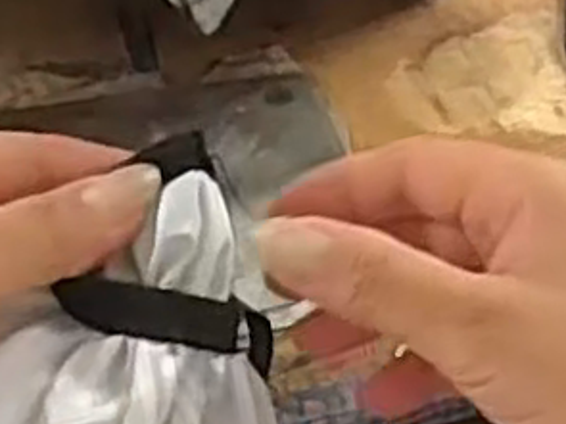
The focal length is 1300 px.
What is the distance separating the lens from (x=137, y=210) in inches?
12.70

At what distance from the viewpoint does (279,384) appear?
0.42 metres

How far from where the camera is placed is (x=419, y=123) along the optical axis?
0.51 metres

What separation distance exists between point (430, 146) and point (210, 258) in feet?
0.21

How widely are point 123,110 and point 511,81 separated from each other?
0.16 meters

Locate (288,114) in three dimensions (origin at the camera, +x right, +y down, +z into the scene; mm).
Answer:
(3, -39, 513)

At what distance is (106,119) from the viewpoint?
51.2cm

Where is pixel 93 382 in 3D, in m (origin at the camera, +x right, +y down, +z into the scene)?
(-0.044, 0.040, 0.306)

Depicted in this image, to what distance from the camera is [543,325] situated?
284 millimetres

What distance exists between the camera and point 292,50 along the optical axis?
54.7 cm

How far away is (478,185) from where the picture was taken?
322mm

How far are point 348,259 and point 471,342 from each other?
0.117 feet

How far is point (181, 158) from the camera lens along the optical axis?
0.33 m

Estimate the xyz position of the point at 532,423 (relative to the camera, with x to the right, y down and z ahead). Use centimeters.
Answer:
(5.6, 4.7, 28.7)

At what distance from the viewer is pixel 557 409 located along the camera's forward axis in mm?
283
